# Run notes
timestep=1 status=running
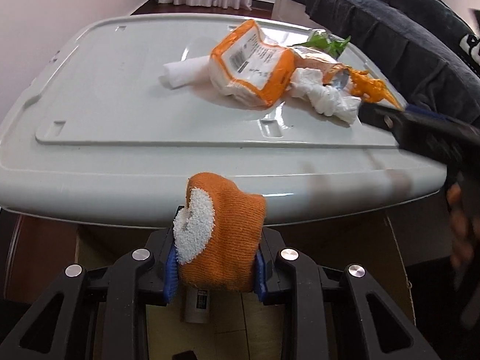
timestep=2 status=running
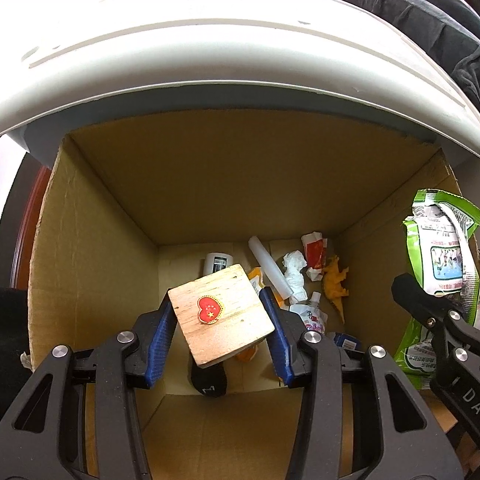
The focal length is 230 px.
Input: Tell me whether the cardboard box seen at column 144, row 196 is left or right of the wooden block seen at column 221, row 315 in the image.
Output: left
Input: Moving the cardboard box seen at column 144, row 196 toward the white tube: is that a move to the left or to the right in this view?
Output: right
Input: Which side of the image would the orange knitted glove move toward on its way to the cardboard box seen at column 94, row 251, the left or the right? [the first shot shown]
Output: left
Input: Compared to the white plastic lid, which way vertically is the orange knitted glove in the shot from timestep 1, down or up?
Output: down
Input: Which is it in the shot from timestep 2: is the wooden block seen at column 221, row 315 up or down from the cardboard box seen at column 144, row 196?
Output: down
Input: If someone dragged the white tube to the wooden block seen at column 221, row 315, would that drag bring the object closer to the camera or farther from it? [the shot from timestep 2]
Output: closer
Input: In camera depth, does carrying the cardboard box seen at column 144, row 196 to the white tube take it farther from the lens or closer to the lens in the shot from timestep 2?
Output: farther
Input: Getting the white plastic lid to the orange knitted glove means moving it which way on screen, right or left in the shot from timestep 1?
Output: right
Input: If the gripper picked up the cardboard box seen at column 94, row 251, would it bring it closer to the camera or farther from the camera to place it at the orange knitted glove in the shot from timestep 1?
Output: closer
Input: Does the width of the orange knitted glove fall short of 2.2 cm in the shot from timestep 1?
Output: no
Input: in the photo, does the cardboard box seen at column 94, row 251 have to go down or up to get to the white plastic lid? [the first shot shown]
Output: up
